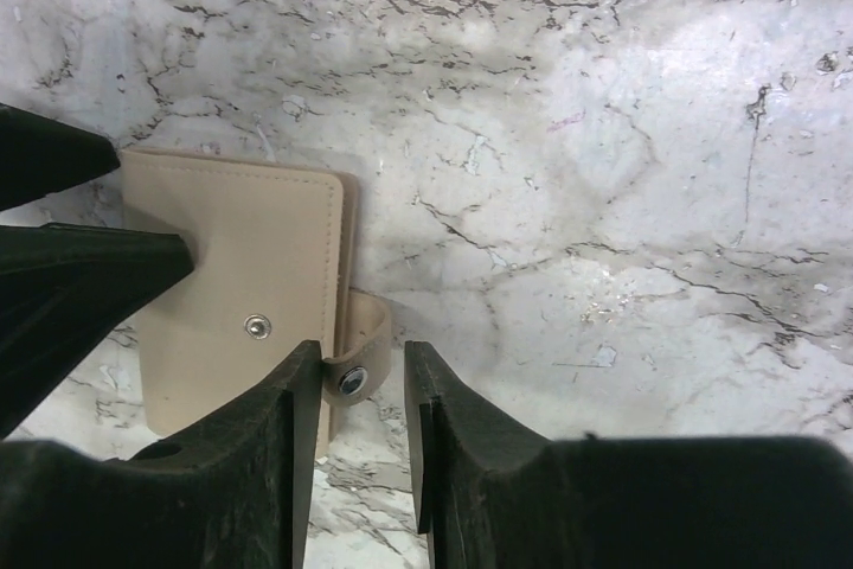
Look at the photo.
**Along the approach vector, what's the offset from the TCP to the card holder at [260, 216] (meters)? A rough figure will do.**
roughly 0.04 m

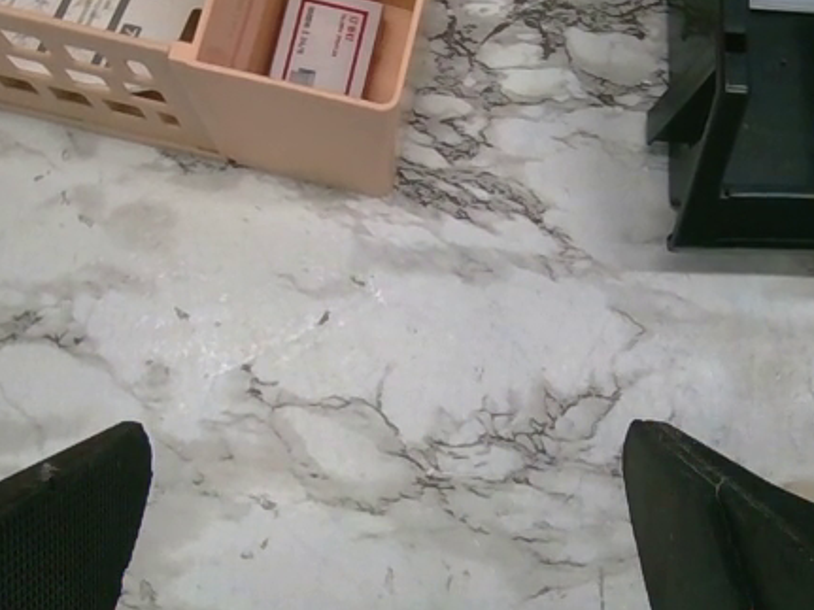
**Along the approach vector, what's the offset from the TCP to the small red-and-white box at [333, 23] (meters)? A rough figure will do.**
roughly 0.22 m

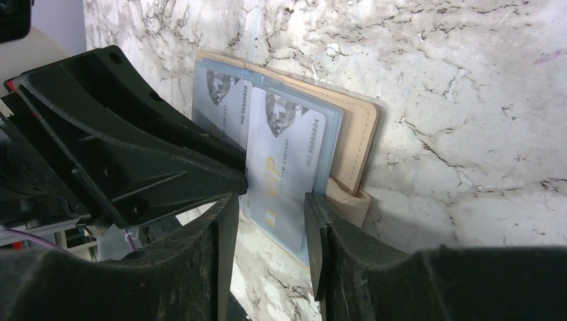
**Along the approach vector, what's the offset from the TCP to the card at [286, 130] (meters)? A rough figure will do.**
roughly 0.03 m

